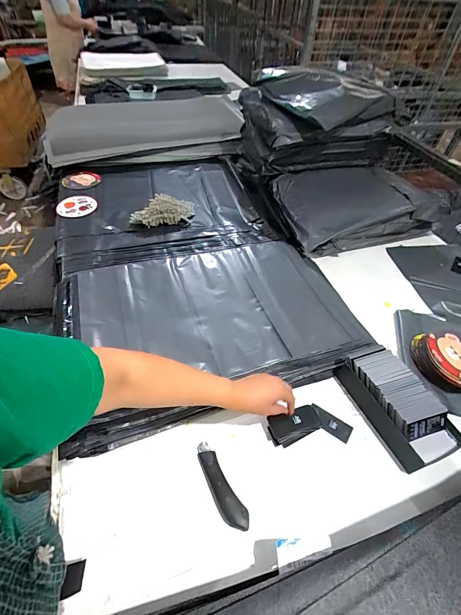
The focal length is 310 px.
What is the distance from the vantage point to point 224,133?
1.364 m

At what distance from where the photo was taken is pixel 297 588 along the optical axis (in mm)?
360

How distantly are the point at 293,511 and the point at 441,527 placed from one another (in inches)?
8.19

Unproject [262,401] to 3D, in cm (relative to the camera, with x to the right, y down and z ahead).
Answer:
(5.4, 15.5, 51.9)

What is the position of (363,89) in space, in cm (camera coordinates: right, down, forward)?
(43.1, -70.3, 101.0)

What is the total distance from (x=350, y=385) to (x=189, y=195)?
89.6cm

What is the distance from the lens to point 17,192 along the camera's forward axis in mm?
2238

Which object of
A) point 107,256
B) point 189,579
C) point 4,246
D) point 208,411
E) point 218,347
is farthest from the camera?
point 4,246

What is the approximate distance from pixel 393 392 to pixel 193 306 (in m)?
0.462

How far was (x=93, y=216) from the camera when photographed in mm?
1042

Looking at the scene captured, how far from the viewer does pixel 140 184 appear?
1.249 m

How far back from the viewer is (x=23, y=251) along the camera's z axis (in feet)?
3.860

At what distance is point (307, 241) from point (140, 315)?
1.687ft

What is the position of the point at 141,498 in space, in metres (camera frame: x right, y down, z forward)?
(-0.148, 0.316, 0.518)

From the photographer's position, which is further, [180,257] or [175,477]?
[180,257]

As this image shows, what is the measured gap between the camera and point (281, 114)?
1022 millimetres

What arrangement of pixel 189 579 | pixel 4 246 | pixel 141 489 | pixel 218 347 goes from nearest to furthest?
pixel 189 579, pixel 141 489, pixel 218 347, pixel 4 246

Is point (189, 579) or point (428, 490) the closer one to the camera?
point (189, 579)

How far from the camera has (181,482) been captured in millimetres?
538

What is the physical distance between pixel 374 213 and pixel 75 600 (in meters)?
1.083

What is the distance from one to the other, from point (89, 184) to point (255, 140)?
0.640m

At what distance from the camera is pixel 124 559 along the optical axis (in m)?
0.460

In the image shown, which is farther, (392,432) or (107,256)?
(107,256)
